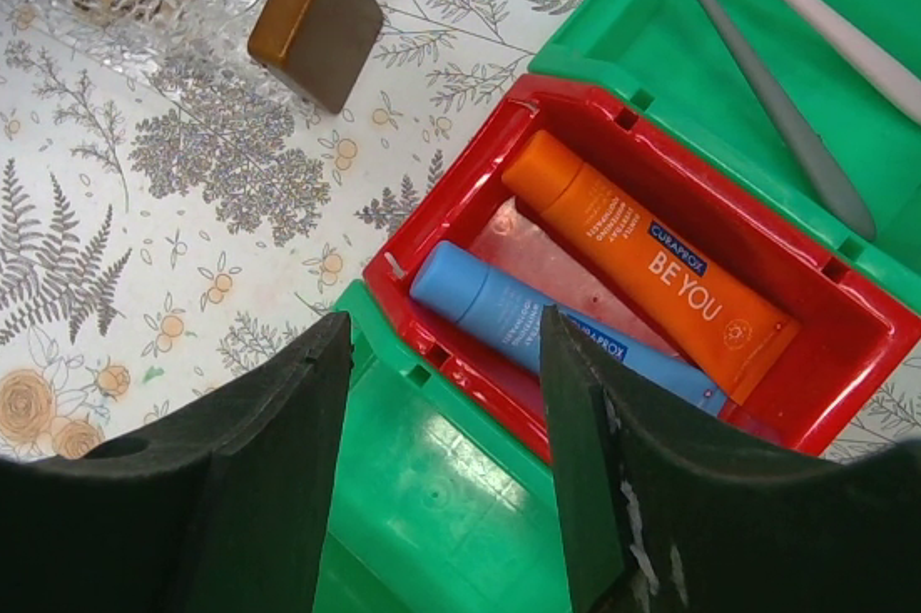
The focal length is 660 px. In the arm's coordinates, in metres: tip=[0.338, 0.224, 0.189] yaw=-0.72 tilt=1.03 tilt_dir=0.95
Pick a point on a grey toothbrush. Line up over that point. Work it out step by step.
Grey toothbrush: at (808, 147)
Spot straight below the gripper: (497, 333)
Error right in the image ~ 0.133 m
Error up in the image ~ 0.080 m
Image right, in the arm's axes = (cos(yaw), sin(yaw)) = (cos(-0.72), sin(-0.72)) = (0.752, -0.659)
Image up, in the arm's axes = (-sin(yaw), cos(yaw)) = (0.659, 0.752)
Move = error right * image right + error up * image up = 0.133 * (0.752, -0.659) + 0.080 * (0.659, 0.752) = (0.153, -0.027) m
Target = tip + move = (0.338, 0.224) + (0.153, -0.027) = (0.491, 0.197) m
Distance to move = sqrt(0.153**2 + (-0.027)**2) = 0.155 m
Already lined up (within 0.02 m)? 0.155 >= 0.02, so no
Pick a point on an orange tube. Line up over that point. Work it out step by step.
Orange tube: at (734, 334)
Spot straight below the gripper: (497, 333)
Error right in the image ~ 0.100 m
Error up in the image ~ 0.000 m
Image right, in the arm's axes = (cos(yaw), sin(yaw)) = (cos(-0.72), sin(-0.72)) = (0.752, -0.659)
Image up, in the arm's axes = (-sin(yaw), cos(yaw)) = (0.659, 0.752)
Move = error right * image right + error up * image up = 0.100 * (0.752, -0.659) + 0.000 * (0.659, 0.752) = (0.075, -0.066) m
Target = tip + move = (0.338, 0.224) + (0.075, -0.066) = (0.413, 0.158) m
Distance to move = sqrt(0.075**2 + (-0.066)**2) = 0.100 m
Already lined up (within 0.02 m)? 0.100 >= 0.02, so no
